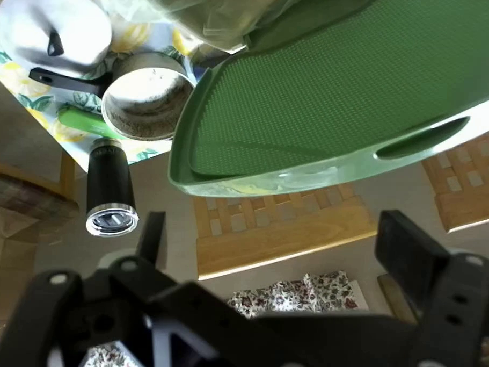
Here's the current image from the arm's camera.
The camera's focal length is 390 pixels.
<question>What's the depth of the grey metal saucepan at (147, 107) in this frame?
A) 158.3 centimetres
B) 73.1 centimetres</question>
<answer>B</answer>
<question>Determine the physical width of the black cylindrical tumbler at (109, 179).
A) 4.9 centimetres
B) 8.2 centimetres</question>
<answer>B</answer>
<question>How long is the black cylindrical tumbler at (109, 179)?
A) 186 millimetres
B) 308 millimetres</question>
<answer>A</answer>
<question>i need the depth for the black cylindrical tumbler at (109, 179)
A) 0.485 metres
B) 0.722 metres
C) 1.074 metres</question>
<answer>B</answer>
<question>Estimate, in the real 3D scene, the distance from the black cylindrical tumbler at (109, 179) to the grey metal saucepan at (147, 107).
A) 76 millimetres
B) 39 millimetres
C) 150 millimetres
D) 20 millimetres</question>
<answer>C</answer>
